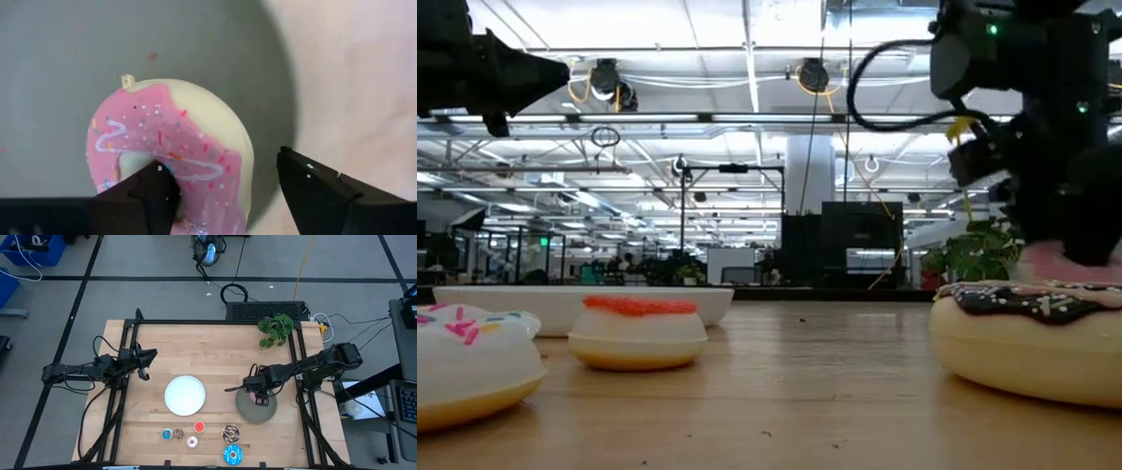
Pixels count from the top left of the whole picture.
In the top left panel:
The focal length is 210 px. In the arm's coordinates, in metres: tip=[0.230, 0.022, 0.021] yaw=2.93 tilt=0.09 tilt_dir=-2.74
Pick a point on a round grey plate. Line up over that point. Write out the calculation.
Round grey plate: pixel (58, 59)
Where the gripper would land: (230, 154)
Gap right in the picture ~ -0.090 m
Gap up in the picture ~ 0.046 m
Picture right, in the arm's axes = (cos(yaw), sin(yaw)) = (cos(2.93), sin(2.93)) = (-0.978, 0.210)
Picture up, in the arm's axes = (-sin(yaw), cos(yaw)) = (-0.210, -0.978)
Move = gap right * picture right + gap up * picture up = -0.090 * (-0.978, 0.210) + 0.046 * (-0.210, -0.978) = (0.078, -0.064) m
Goal = tip + move = (0.230, 0.022) + (0.078, -0.064) = (0.308, -0.042) m
Length of the move = sqrt(0.078**2 + (-0.064)**2) = 0.101 m
Lined up to begin with (within 0.02 m)? 0.101 >= 0.02, so no
